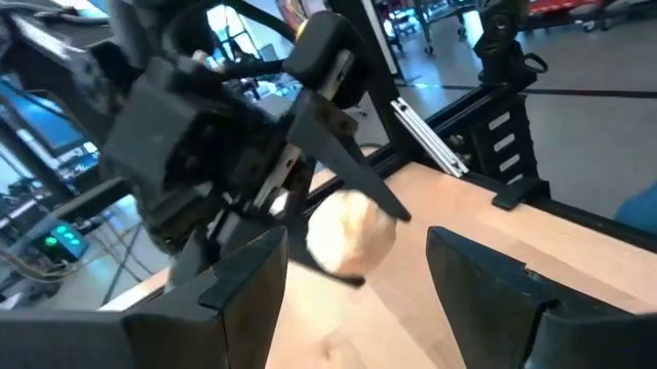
1. How far away from the viewer does the bulb located at x=350, y=235 sit, in m?
The bulb located at x=350, y=235 sits 0.16 metres from the camera.
2. Depth reading at the spot at pixel x=587, y=55, in m?
The camera is separated from the spot at pixel x=587, y=55 by 2.22 metres.
3. Give me the depth of the spot at pixel x=165, y=147. In m, please.
The camera is separated from the spot at pixel x=165, y=147 by 0.15 metres.
4. Say the depth of the spot at pixel x=399, y=35. In m, please.
The camera's distance to the spot at pixel x=399, y=35 comes out to 4.27 metres.
5. Can you estimate how far the spot at pixel x=165, y=147 is from the bulb located at x=350, y=235, in m?
A string stretched from the bulb located at x=350, y=235 to the spot at pixel x=165, y=147 would measure 0.09 metres.
6. Give the depth of the spot at pixel x=457, y=330 relative to the camera. In m, please.
The spot at pixel x=457, y=330 sits 0.09 metres from the camera.
7. What's the depth of the spot at pixel x=22, y=264 in this frame, in m?
The camera sees the spot at pixel x=22, y=264 at a depth of 3.42 metres.
